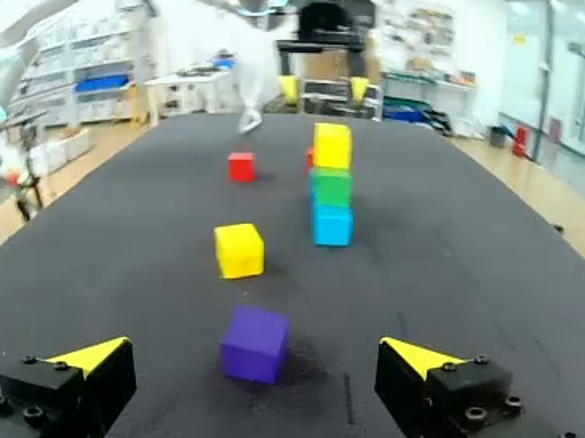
(1) After turning this image a quarter turn clockwise, is the green cube @ 333,184 above or below the yellow cube @ 237,243?
a) above
b) below
Solution: b)
(2) To narrow the gap between the yellow cube @ 237,243 and the green cube @ 333,184 by nudging only the green cube @ 333,184, which side of the green cube @ 333,184 do you touch, left or right, in the camera's view?
a) left
b) right
Solution: b)
(3) Which statement about distance from the camera is true: the purple cube @ 254,336 is nearer or the blue cube @ 333,221 is nearer?
a) the blue cube is nearer
b) the purple cube is nearer
Solution: b)
(4) If someone said the red cube @ 242,160 is to the right of the blue cube @ 333,221 in this photo, would they be right?
a) yes
b) no
Solution: b)
(5) Suppose a sound pulse were emitted from the camera. Which would it hit sooner, the blue cube @ 333,221 or the purple cube @ 254,336?
a) the blue cube
b) the purple cube
Solution: b)
